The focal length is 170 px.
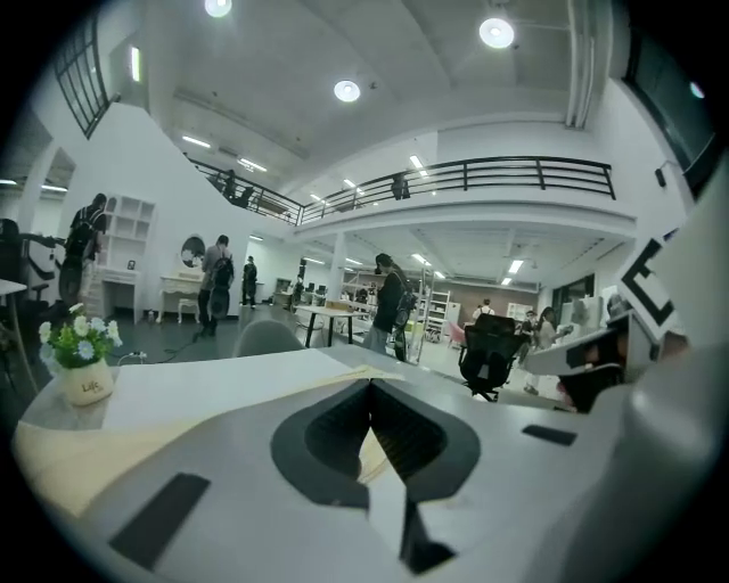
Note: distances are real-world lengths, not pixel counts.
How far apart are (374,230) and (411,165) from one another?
3.520m

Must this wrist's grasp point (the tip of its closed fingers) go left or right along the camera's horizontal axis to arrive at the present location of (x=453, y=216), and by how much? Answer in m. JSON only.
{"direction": "right", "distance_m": 1.347}

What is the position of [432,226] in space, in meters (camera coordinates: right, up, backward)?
(1.131, 1.165, -2.800)

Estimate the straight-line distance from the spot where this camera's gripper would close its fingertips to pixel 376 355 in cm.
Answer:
77.0

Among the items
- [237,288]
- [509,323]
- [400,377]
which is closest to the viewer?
[400,377]

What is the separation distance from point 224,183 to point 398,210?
4925mm

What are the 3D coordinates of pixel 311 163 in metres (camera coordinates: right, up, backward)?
(-2.093, 4.830, -5.378)

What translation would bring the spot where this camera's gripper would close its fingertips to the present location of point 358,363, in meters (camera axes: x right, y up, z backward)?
(-0.048, -0.252, -0.593)

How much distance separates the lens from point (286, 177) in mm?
6545

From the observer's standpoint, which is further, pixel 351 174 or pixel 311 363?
pixel 351 174

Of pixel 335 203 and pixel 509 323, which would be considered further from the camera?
pixel 335 203

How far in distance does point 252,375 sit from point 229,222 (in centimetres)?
381.2

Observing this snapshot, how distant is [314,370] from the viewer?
1.882 feet

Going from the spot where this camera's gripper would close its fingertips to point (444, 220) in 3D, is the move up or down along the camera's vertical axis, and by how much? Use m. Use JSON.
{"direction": "up", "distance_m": 1.212}

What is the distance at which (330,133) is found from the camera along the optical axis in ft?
14.170

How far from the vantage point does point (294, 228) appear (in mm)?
5346

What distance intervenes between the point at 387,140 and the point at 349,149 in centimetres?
137.6

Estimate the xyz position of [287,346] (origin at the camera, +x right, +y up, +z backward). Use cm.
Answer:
(-44.0, -30.0, -87.5)

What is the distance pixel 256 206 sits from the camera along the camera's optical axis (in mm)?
4520

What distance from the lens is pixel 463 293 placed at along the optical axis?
19.588 ft

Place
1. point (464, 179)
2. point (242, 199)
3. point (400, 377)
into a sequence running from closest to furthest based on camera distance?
point (400, 377) → point (464, 179) → point (242, 199)

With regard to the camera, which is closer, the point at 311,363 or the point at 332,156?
the point at 311,363

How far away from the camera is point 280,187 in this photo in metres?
7.004

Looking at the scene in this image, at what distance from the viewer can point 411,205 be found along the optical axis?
2.779 m

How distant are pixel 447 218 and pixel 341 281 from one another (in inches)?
102.57

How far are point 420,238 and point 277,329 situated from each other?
364.6 centimetres

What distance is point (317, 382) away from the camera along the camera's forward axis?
49.3 centimetres
